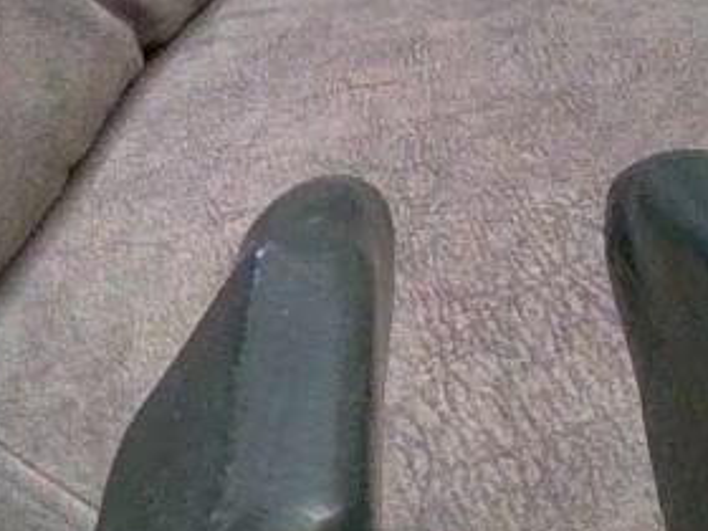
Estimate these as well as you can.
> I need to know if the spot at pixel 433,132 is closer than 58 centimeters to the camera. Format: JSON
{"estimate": true}
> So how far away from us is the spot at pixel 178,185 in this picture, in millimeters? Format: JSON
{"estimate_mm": 263}
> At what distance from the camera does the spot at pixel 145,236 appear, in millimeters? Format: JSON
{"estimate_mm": 255}
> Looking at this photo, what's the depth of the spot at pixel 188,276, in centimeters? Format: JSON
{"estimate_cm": 24.6}
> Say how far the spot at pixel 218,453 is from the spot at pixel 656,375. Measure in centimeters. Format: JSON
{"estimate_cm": 4.5}
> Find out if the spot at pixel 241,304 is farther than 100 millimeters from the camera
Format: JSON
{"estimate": false}
